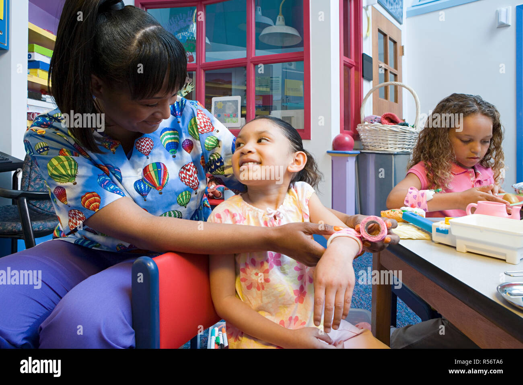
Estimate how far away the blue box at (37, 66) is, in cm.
260.7
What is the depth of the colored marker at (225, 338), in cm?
130.9
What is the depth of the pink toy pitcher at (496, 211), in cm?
92.3
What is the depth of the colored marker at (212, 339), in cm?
132.8
